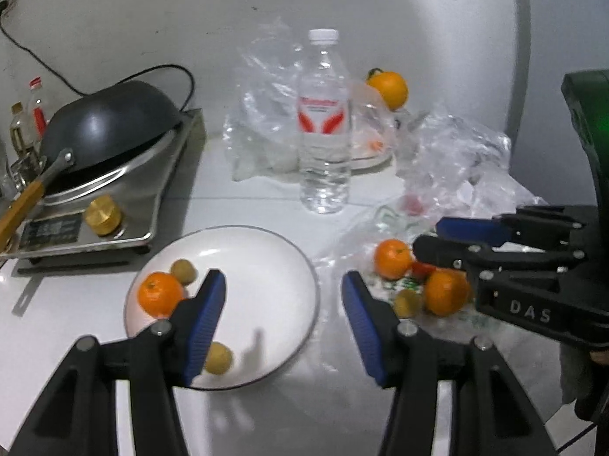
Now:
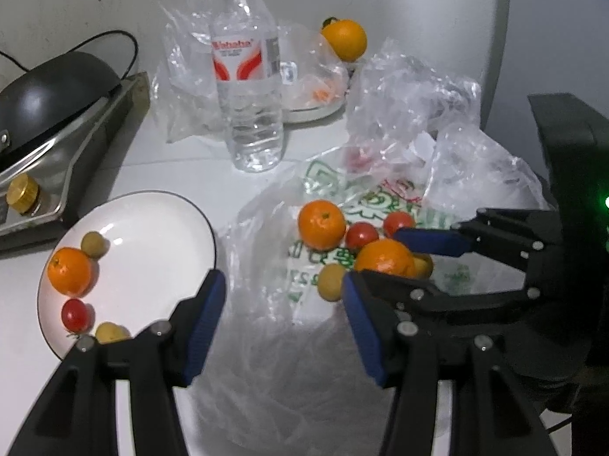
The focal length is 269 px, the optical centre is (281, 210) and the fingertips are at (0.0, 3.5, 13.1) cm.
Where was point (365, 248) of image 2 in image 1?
[431, 276]
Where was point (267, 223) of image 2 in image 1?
[344, 258]
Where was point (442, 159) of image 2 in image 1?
[480, 203]
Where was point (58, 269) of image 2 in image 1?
[152, 293]
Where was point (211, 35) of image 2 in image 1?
[298, 90]
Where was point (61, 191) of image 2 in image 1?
[150, 219]
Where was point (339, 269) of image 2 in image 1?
[410, 293]
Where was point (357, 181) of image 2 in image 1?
[417, 223]
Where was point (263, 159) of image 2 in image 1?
[330, 202]
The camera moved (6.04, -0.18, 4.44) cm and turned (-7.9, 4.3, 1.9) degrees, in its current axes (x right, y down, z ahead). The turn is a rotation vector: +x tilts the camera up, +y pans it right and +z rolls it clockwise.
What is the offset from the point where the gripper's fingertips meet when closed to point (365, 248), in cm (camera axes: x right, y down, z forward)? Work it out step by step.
Same point in image 1: (431, 276)
Lens distortion: too large to triangulate
Depth ≈ 17.7 cm
Right of the camera ≈ 5.8 cm
Down from the camera ≈ 2.7 cm
Offset = (right, down, depth) - fingertips = (5.8, 2.7, 17.7) - (0.0, 3.5, 13.1) = (5.8, -0.8, 4.6) cm
Would closing now pinch that exact spot? no
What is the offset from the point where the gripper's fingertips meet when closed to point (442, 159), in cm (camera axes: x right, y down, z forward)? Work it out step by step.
Same point in image 1: (480, 203)
Lens distortion: too large to triangulate
Depth ≈ 23.2 cm
Right of the camera ≈ 16.2 cm
Down from the camera ≈ -5.1 cm
Offset = (right, down, depth) - fingertips = (16.2, -5.1, 23.2) - (0.0, 3.5, 13.1) = (16.2, -8.6, 10.1) cm
Would closing now pinch that exact spot? no
